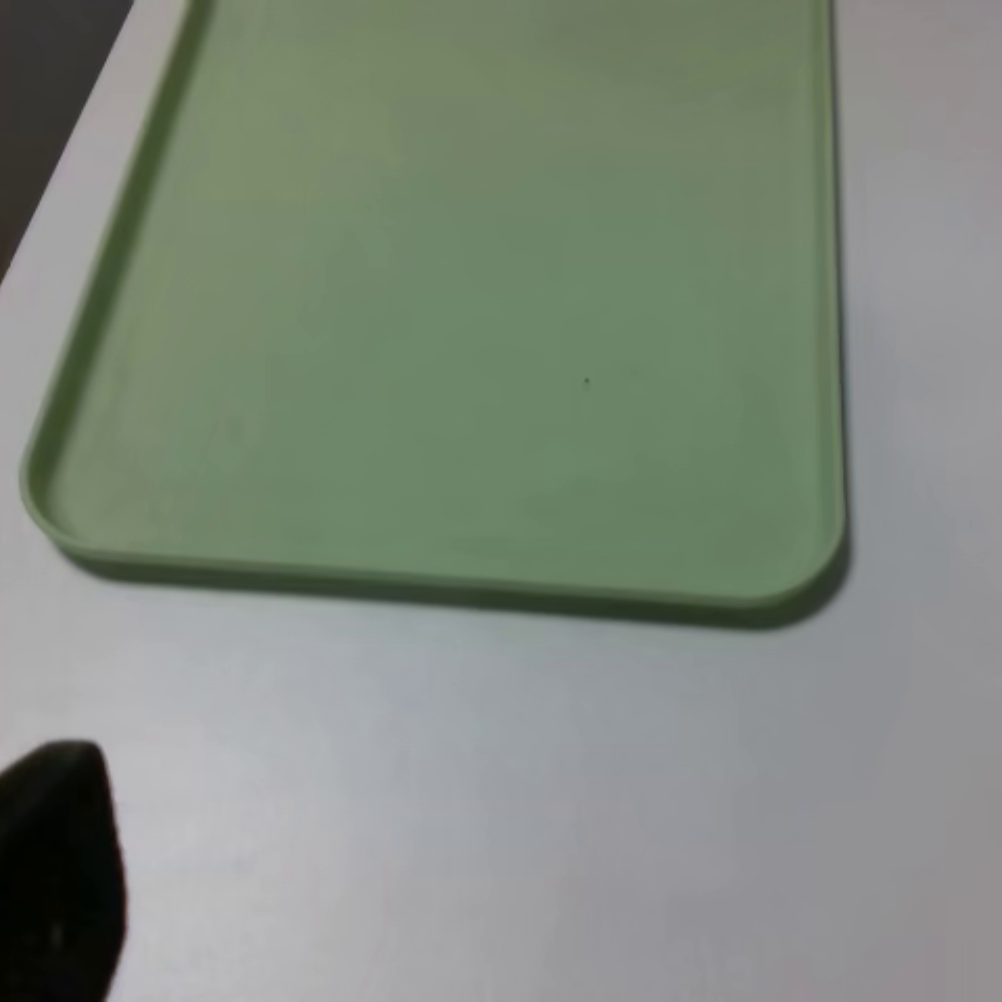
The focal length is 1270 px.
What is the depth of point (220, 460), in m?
0.42
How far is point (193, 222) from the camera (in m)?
0.48
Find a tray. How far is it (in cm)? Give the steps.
Location: (458, 314)
Edges: (82, 305), (836, 305)
Apparent span = 836 − 82 = 754 px
Physical span ≈ 26.6 cm
Depth = focal length × physical span ÷ apparent span = 1270 × 26.6 ÷ 754 = 44.8 cm
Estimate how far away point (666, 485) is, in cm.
41.6
